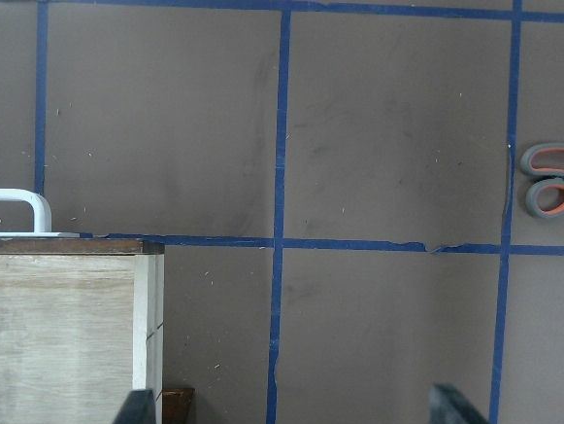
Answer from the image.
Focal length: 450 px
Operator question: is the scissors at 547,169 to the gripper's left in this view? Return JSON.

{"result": false}

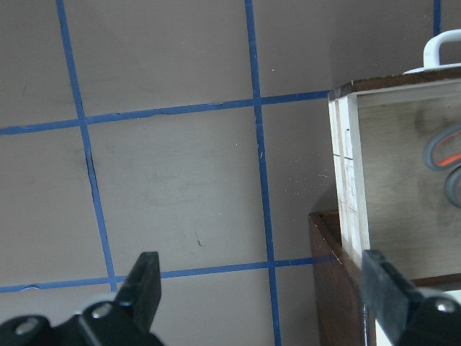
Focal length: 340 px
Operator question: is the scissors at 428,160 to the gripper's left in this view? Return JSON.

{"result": false}

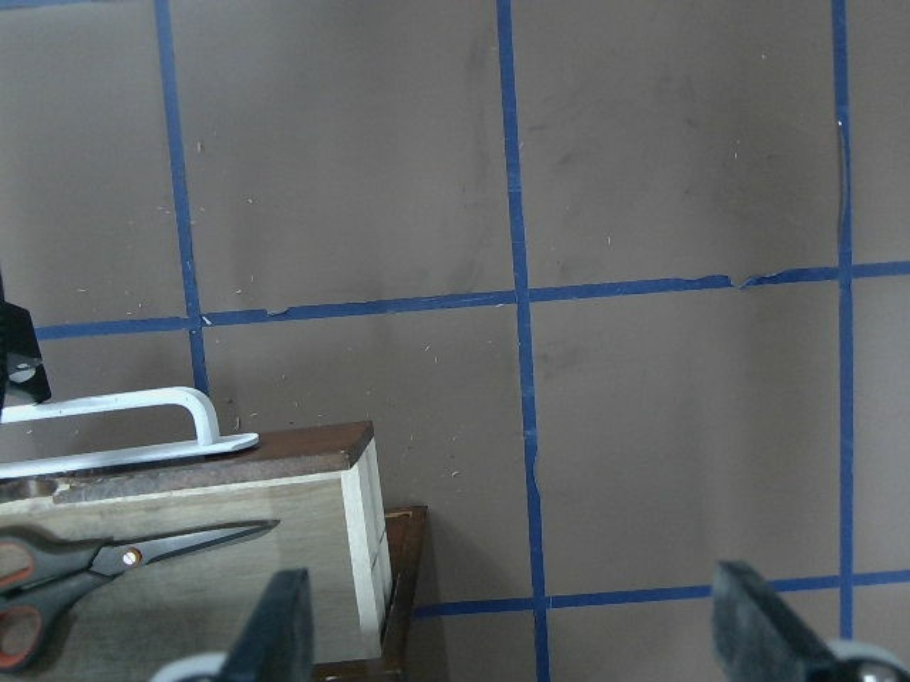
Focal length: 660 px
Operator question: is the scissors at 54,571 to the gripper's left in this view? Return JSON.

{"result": true}

